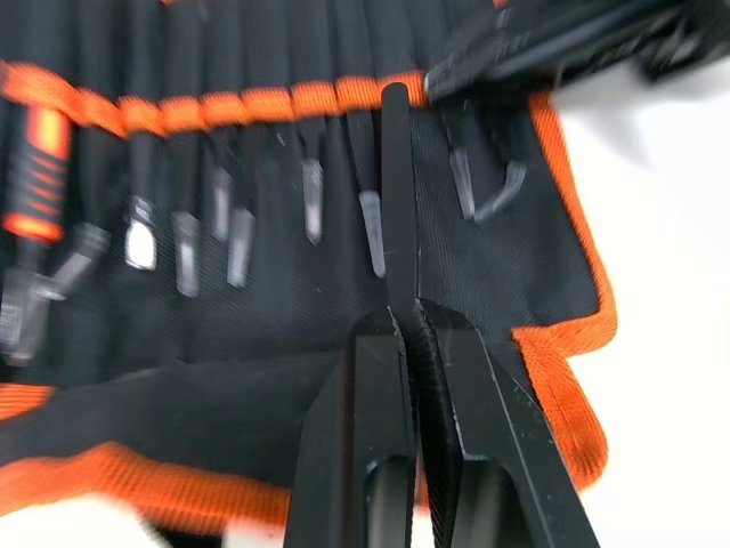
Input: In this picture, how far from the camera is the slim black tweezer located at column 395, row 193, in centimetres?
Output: About 12.4 centimetres.
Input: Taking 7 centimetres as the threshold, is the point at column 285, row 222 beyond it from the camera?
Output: Yes.
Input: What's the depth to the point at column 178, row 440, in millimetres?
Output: About 98 millimetres.
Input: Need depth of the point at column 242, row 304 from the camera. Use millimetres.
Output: About 137 millimetres.
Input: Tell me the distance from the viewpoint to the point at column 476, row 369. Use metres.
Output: About 0.068 metres.
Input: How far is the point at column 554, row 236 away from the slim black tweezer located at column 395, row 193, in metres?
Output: About 0.062 metres.
